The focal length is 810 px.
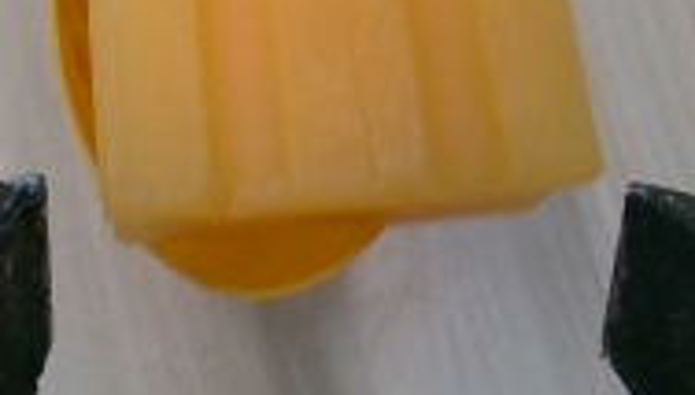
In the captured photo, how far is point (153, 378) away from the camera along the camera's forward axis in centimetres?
18.5

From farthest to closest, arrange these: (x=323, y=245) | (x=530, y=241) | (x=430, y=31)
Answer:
(x=530, y=241) > (x=323, y=245) > (x=430, y=31)

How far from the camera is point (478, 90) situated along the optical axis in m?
0.121

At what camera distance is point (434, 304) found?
0.202 meters

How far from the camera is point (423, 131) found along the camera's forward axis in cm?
11.9

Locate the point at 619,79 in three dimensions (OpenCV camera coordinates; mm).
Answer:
(72, -32, 224)

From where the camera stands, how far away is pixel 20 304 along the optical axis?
0.085 m

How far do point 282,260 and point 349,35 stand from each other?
1.69 inches

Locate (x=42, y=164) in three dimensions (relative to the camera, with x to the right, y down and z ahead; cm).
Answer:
(-7.4, -0.8, 18.9)

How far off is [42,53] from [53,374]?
7.9cm

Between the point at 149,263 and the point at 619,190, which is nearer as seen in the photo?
the point at 149,263

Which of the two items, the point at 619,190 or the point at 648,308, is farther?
the point at 619,190

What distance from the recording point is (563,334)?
0.208 meters

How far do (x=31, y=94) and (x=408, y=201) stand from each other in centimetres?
11.7

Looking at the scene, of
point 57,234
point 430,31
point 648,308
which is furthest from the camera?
point 57,234

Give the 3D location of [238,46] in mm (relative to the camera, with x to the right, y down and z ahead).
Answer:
(-16, -22, 117)

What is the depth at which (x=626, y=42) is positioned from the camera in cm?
22.6

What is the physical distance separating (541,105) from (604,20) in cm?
11.7

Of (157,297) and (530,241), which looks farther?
(530,241)

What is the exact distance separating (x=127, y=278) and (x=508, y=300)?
94mm

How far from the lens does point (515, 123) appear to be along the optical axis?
0.398ft

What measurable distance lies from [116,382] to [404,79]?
107 millimetres

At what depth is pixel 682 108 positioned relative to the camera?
0.226 metres
